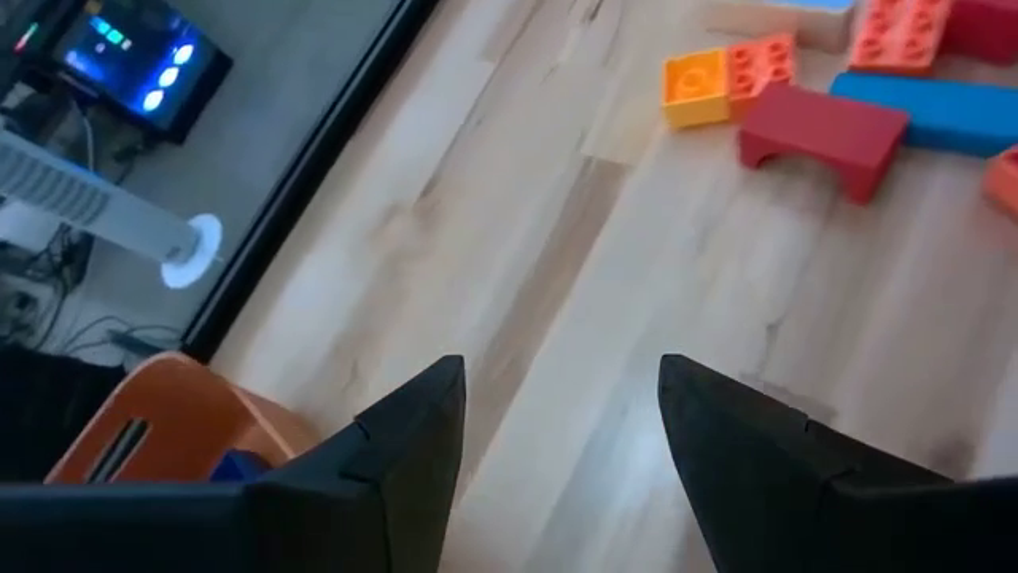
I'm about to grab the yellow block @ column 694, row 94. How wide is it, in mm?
That'd be about 32 millimetres.
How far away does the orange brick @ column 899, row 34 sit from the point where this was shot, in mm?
I'd estimate 232 millimetres.
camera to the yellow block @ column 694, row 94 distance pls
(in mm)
It's roughly 263 millimetres from the lens.
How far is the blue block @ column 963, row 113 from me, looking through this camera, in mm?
About 213 millimetres.
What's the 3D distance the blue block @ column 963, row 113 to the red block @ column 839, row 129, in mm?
Looks like 50 millimetres.
